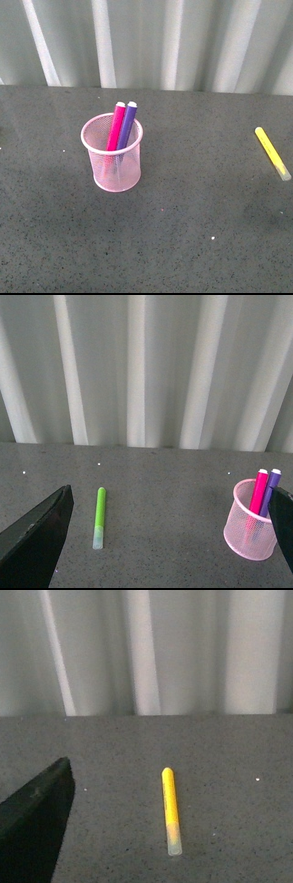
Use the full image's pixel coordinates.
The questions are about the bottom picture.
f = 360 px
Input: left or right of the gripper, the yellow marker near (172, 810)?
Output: left
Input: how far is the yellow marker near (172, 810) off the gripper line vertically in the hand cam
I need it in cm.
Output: 28.2 centimetres down
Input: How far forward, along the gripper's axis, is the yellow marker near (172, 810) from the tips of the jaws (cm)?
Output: around 23.4 centimetres
